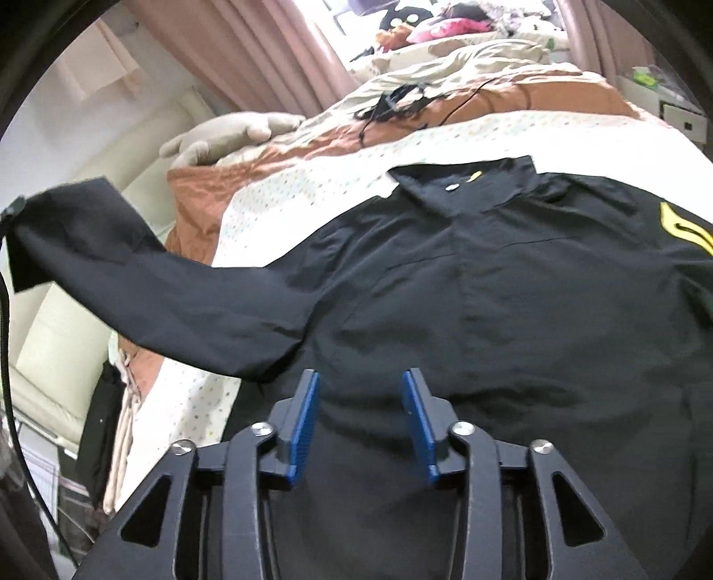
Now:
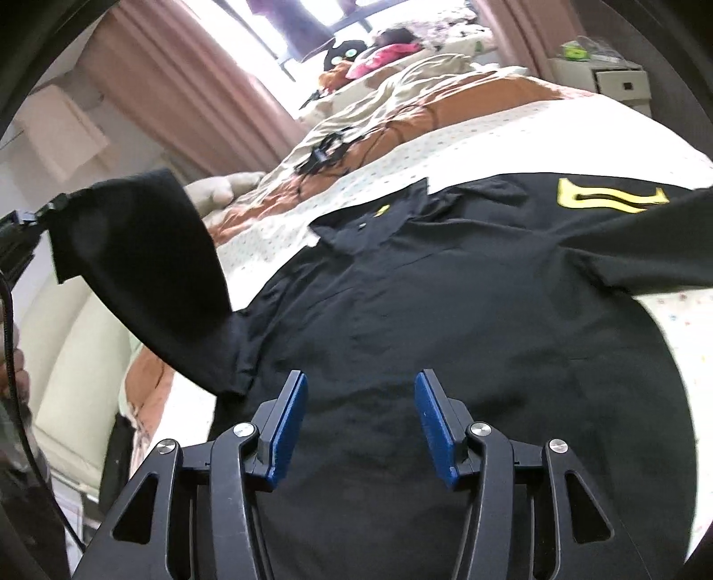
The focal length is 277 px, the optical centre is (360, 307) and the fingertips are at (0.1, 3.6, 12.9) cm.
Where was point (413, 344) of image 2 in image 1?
[544, 340]
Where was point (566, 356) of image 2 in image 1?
[681, 378]
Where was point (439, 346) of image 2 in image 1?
[575, 348]
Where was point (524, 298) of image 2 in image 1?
[650, 312]
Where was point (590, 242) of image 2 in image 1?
[698, 275]
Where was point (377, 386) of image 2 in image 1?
[510, 385]
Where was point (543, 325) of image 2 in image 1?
[666, 344]
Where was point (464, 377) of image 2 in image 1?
[602, 385]
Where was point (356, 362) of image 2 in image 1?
[472, 350]
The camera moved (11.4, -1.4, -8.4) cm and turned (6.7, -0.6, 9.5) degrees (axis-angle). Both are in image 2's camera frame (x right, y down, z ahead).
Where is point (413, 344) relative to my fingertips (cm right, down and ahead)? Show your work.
Same point in image 1: (544, 340)
Lens distortion: too large to triangulate
Estimated depth: about 28.0 cm
Right of the camera: about 5.5 cm
Down from the camera: about 3.8 cm
Offset = (right, down, depth) - fingertips = (5.5, 3.8, 28.0) - (0.1, 3.6, 12.9) = (5.4, 0.2, 15.1) cm
Between the fingers? no
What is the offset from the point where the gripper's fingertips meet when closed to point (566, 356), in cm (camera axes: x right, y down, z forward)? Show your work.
Same point in image 1: (681, 378)
Lens distortion: too large to triangulate
Estimated depth: about 17.6 cm
Right of the camera: about 16.7 cm
Down from the camera: about 4.0 cm
Offset = (right, down, depth) - fingertips = (16.7, 4.0, 17.6) - (0.1, 3.6, 12.9) = (16.6, 0.4, 4.7) cm
Between the fingers? no
